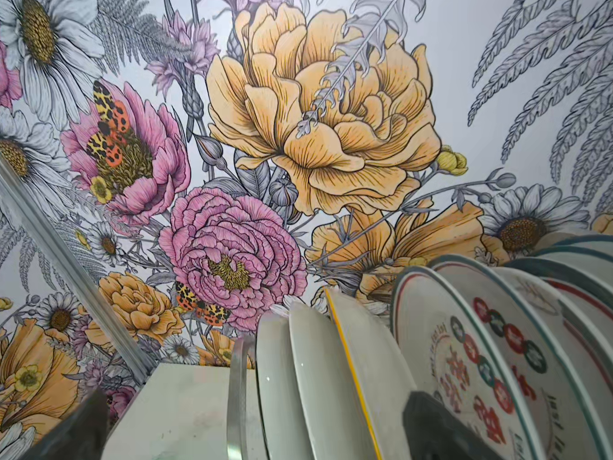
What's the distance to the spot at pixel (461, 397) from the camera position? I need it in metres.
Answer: 0.251 metres
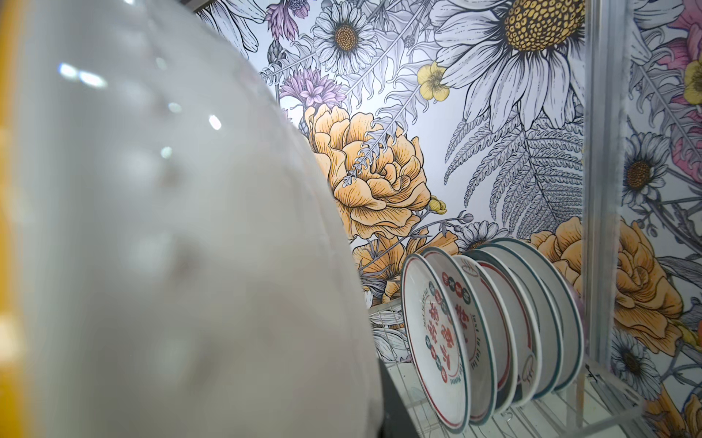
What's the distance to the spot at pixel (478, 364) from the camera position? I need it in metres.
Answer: 0.261 metres
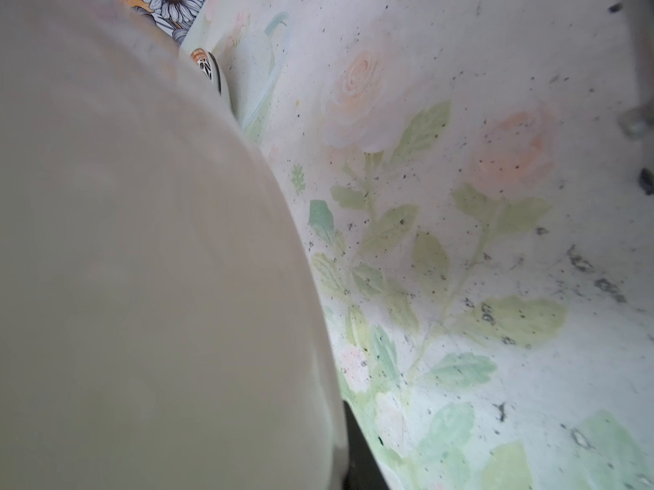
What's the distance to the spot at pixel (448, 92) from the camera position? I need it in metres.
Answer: 0.209 metres
